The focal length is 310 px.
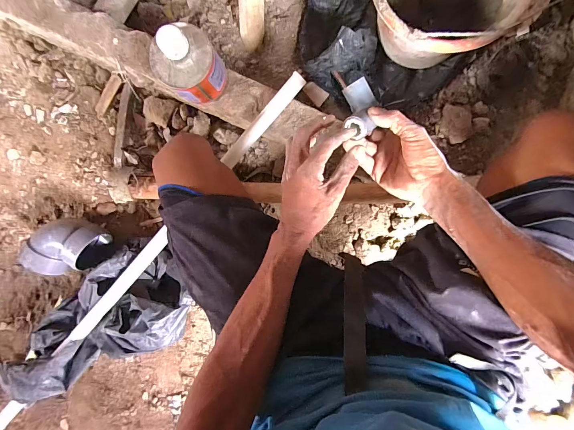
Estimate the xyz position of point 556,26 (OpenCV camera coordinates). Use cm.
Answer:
(53.2, -37.3, 60.9)

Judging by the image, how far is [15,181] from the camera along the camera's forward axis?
2.351ft

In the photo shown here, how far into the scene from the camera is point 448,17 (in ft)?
1.965

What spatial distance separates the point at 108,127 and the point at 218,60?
0.317 metres

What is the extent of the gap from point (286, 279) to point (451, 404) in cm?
20.4

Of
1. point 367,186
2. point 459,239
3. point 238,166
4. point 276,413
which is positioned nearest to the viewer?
point 276,413

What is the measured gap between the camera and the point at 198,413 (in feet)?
0.944

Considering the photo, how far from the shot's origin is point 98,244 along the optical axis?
67.6 centimetres

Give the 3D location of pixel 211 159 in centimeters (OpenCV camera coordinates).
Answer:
(-11.2, -8.4, 46.2)

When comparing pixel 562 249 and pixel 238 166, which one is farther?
pixel 238 166

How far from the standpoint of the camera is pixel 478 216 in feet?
1.170

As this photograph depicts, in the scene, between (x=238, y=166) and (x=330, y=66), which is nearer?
(x=330, y=66)

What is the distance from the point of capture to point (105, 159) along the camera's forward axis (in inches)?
26.62

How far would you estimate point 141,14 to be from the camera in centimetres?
65.0

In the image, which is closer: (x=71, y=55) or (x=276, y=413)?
(x=276, y=413)

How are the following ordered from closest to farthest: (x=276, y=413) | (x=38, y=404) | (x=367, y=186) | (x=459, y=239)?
(x=276, y=413) < (x=459, y=239) < (x=367, y=186) < (x=38, y=404)

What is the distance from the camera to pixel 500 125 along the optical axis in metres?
0.621

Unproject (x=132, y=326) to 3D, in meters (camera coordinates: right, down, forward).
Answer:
(-0.298, 0.217, 0.598)

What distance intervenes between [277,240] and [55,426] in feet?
2.537

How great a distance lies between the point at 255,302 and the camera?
355 mm

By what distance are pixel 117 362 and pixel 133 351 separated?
12.0 cm

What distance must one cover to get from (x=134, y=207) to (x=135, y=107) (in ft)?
0.714

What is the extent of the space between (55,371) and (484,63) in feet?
3.427
